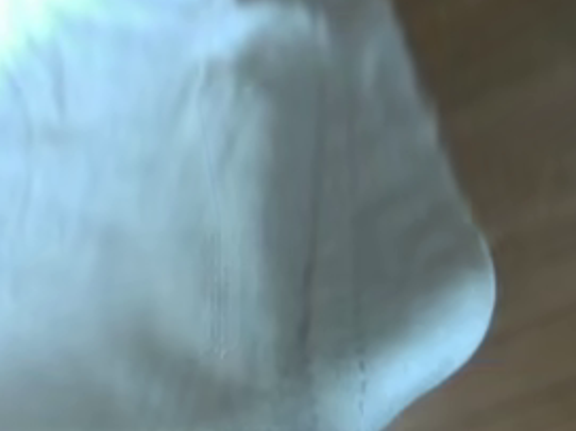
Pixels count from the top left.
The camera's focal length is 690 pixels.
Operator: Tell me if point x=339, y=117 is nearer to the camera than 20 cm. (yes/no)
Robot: No
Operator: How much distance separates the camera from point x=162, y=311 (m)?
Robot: About 0.30 m
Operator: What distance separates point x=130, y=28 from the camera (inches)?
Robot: About 10 in
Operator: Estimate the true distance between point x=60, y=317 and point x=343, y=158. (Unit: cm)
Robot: About 14 cm
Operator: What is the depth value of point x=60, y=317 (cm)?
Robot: About 30 cm
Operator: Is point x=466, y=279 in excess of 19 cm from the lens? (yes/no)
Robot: Yes
